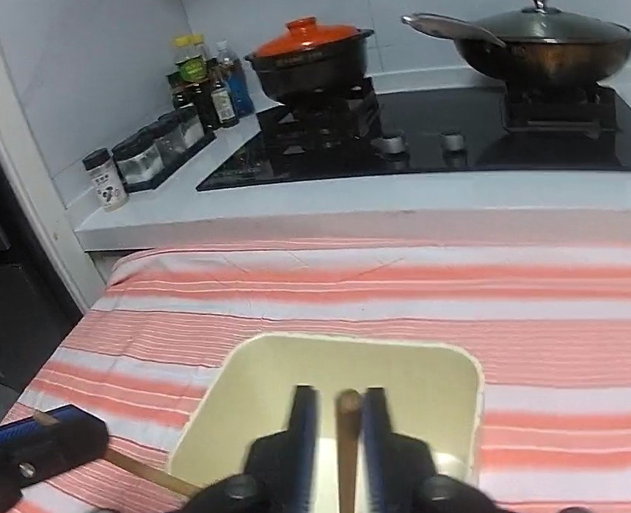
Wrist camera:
Input: For this image, determine the depth of the point at (47, 82). (Unit: centimetres) No need to be exact. Leave out the unit.
Output: 69
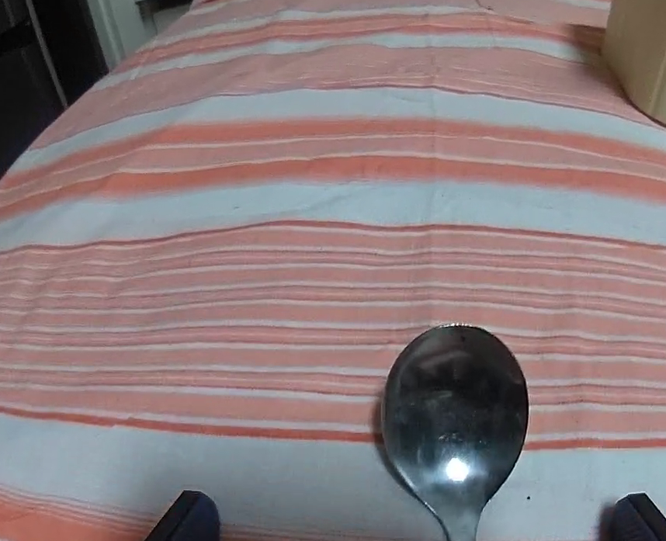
Input: For this image, determine the depth of the point at (393, 204). (Unit: centimetres) No need to be exact. Leave out the unit.
Output: 18
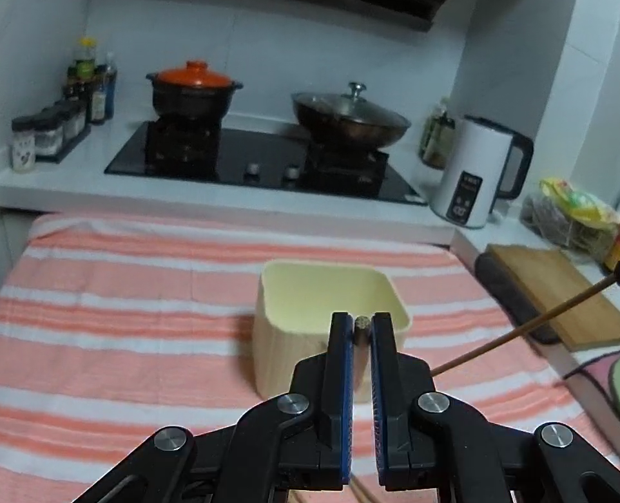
Input: For this image, determine the depth of the point at (98, 85). (Unit: centimetres) No need to be exact. Leave out the unit.
Output: 96
